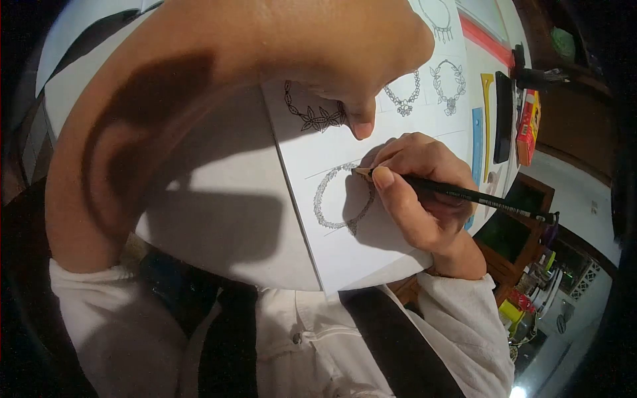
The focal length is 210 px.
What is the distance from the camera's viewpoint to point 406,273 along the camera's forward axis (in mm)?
251

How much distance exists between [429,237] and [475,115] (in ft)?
0.657

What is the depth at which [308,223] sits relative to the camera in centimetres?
16.4

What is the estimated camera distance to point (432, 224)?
0.421ft

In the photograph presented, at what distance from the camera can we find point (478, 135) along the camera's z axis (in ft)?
0.681

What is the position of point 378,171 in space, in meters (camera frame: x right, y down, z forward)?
(0.044, -0.017, 0.134)

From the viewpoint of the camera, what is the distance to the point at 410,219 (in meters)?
0.126

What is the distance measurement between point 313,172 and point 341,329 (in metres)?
0.179

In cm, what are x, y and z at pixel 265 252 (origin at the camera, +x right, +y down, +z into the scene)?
(-4.2, 4.8, 16.6)

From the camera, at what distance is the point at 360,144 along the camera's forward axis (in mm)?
157

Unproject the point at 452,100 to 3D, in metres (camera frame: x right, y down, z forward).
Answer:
(0.150, -0.104, 0.167)

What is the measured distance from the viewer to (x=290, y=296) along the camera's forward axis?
0.259m

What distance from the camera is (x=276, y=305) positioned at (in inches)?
9.24

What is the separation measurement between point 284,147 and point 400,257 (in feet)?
0.626

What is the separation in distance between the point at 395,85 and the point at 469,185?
0.101 metres

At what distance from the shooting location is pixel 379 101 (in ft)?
0.483
